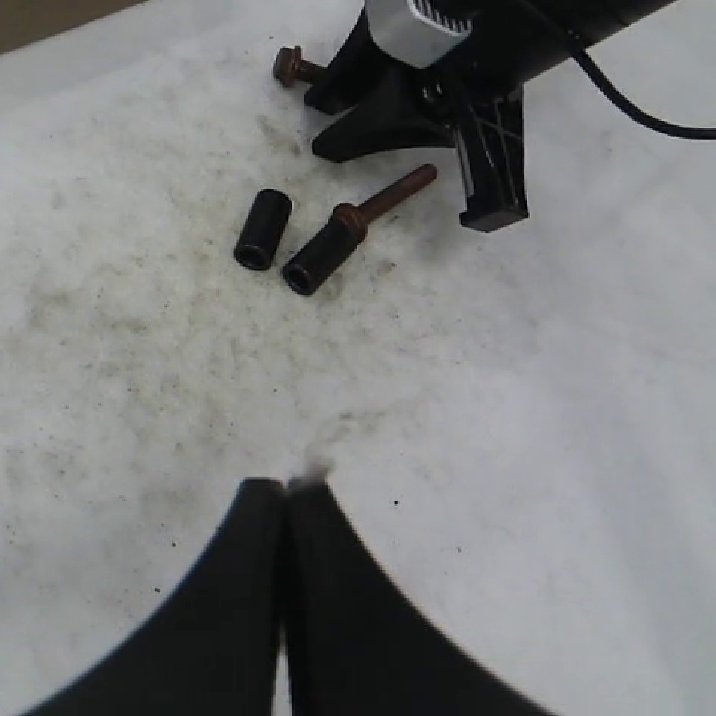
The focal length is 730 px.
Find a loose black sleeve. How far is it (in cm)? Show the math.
Location: (258, 231)
Edges: (247, 268), (279, 191)
Size in pixels = √((279 − 247)² + (268 − 191)²) = 83 px
Real size ≈ 3.8 cm
Distance from the camera = focal length × real size / size in pixels = 730 × 3.8 / 83 = 33.4 cm
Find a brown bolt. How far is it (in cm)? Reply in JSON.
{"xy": [397, 190], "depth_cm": 36.1}
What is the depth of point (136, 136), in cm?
34.0
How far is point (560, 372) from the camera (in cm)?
35.2
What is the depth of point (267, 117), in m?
0.366
